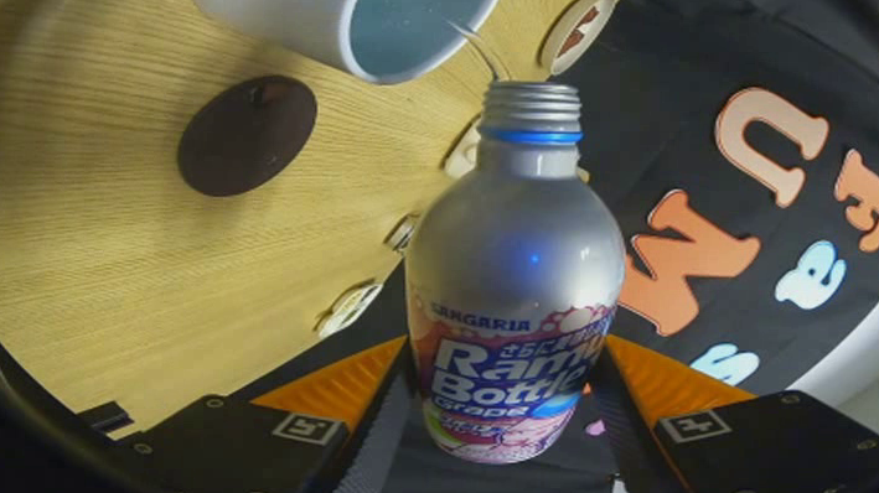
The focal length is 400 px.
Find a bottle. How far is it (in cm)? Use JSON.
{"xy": [516, 247], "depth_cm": 9.7}
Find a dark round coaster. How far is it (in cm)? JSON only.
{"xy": [247, 133], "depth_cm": 20.0}
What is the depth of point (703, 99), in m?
0.77
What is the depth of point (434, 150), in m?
0.46
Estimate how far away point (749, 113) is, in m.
0.75
